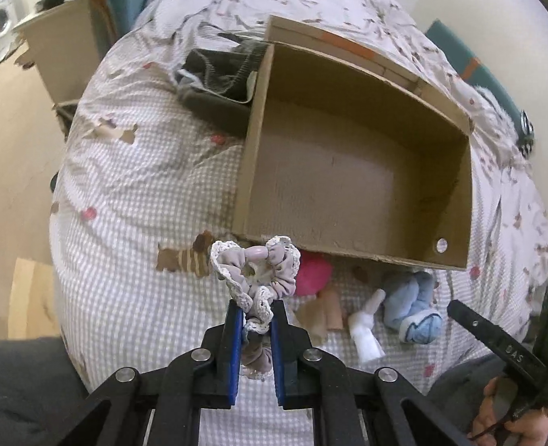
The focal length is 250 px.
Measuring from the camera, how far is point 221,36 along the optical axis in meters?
0.41

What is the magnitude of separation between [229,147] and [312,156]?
10.5 centimetres

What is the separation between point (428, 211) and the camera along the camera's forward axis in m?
0.32

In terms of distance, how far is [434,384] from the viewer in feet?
0.83

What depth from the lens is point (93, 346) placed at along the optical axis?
16.5cm

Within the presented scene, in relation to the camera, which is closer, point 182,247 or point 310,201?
point 182,247

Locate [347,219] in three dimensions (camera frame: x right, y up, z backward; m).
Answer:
(0.093, 0.006, -0.305)

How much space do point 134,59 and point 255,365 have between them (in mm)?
460

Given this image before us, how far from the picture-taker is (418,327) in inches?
8.91

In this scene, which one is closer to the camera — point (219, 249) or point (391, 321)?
point (219, 249)

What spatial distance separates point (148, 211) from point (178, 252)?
0.189 feet

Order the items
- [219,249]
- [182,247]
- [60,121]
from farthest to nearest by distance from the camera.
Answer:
[60,121]
[182,247]
[219,249]

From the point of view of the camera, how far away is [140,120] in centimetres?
28.3

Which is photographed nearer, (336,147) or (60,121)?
(336,147)

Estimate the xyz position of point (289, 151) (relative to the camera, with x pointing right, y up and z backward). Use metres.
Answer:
(0.019, 0.086, -0.293)

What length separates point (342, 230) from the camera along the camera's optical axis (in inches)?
11.89

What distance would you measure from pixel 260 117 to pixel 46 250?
0.87 meters

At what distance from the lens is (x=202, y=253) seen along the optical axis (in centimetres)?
23.9

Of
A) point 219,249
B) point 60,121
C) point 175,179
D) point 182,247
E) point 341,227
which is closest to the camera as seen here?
point 219,249

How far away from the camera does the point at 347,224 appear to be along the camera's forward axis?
11.99 inches

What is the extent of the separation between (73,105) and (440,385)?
1.27 metres

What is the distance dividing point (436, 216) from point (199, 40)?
1.685 feet

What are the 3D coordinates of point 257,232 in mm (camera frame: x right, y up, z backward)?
(-18, -11, -273)
